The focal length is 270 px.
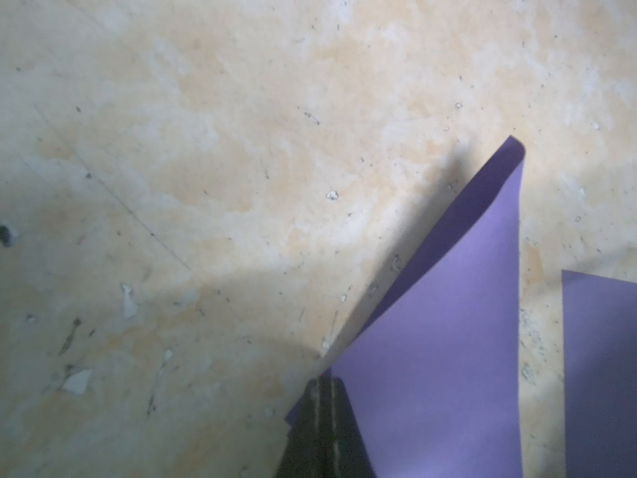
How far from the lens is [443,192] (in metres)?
0.104

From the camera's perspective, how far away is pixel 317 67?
0.096 meters

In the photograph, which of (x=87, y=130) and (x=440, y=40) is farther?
(x=440, y=40)

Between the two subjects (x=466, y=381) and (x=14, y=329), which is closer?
(x=14, y=329)

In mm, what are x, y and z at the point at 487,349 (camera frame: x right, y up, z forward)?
(65, -40, 101)

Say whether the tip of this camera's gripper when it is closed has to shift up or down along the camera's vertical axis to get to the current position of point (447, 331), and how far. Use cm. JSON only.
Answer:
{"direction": "up", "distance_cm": 1.9}

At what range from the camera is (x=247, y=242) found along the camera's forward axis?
8.5 centimetres

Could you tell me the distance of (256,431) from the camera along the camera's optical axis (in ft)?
0.261

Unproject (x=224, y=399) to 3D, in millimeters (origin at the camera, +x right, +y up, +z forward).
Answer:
(-27, -44, 79)

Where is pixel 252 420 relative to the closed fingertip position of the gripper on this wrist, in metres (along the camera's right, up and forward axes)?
(-0.024, 0.001, -0.015)

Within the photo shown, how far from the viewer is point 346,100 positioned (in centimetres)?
9.8

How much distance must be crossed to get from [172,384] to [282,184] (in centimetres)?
6.4

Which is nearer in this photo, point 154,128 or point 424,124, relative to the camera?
point 154,128

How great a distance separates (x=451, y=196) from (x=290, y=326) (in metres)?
0.077

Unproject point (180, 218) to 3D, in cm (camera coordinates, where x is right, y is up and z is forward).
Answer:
(-4.1, 0.6, 8.2)

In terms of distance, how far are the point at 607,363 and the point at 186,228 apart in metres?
0.183

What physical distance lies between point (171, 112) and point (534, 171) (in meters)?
0.148

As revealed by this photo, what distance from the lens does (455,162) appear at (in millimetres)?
107

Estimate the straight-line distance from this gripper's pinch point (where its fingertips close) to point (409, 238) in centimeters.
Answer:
5.9

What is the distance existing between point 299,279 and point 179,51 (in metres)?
0.077

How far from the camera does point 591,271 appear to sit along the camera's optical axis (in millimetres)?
121

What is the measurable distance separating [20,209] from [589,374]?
213 mm

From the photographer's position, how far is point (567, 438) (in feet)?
0.355

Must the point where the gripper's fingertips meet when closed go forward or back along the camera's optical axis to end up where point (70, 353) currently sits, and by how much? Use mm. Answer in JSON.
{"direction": "back", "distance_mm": 21}

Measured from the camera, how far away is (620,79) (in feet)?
0.466
